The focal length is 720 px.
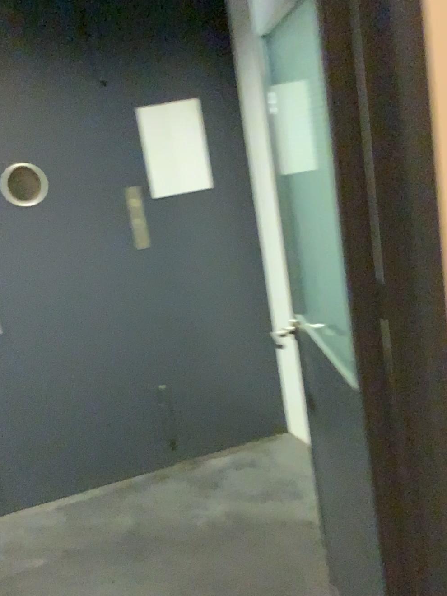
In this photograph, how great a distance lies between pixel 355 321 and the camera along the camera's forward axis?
1438 millimetres

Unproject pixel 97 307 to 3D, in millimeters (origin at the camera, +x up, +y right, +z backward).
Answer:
(-47, -619, -3556)

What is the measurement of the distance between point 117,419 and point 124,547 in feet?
2.66

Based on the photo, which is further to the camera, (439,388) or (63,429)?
(63,429)

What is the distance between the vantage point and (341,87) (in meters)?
1.31

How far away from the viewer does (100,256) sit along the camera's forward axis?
11.6 feet

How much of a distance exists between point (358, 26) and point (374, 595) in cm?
140

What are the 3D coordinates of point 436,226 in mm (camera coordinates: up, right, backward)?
(118, 352, -1211)

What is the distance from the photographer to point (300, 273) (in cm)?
375

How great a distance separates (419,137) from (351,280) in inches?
13.1

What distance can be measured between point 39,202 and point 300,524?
1.86 meters

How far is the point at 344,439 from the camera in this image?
5.58 feet

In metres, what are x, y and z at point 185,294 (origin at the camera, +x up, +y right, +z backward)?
(0.02, -0.19, -3.70)

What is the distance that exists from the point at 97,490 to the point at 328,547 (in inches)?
74.4

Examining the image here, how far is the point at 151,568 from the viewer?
283 centimetres

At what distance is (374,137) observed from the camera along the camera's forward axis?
1236 millimetres

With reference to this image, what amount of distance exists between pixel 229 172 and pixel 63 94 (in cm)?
88

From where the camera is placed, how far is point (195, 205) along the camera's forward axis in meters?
3.64

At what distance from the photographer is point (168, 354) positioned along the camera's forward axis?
3.72m
